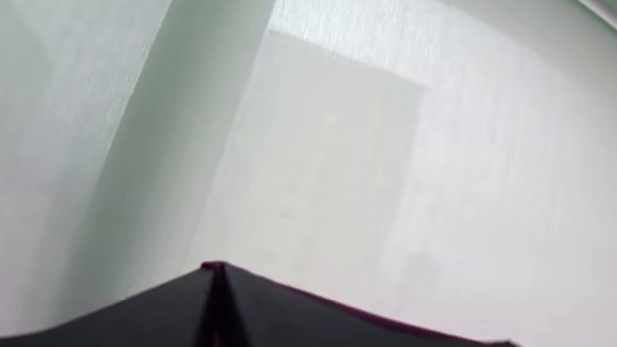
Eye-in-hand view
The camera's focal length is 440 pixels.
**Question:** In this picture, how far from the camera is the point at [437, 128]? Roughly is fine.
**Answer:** about 57 cm

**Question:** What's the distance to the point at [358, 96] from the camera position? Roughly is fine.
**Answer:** about 55 cm

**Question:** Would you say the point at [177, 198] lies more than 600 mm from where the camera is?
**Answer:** no

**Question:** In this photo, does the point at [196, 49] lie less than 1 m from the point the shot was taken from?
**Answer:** yes

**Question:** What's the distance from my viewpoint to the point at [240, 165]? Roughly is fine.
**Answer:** about 51 cm

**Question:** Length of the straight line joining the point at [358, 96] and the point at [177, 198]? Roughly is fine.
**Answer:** about 26 cm

